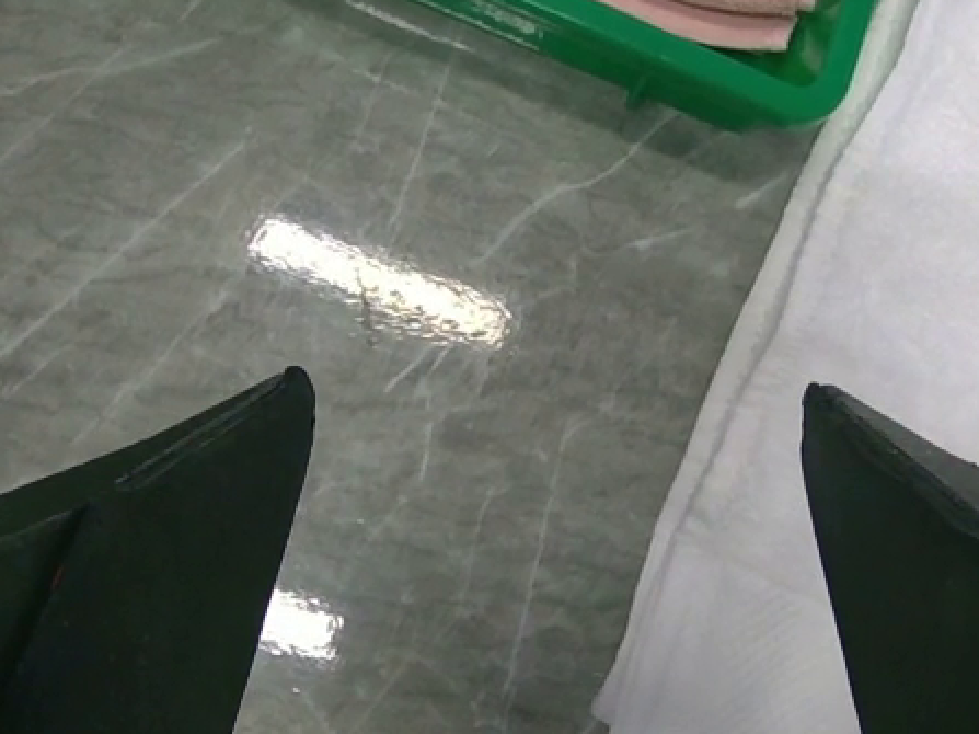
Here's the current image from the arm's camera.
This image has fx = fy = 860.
forward end effector travel left to the green tray at x=550, y=9 (cm): 15.8
the green tray at x=550, y=9 lateral offset from the fingertips (cm; positive means right): -0.8
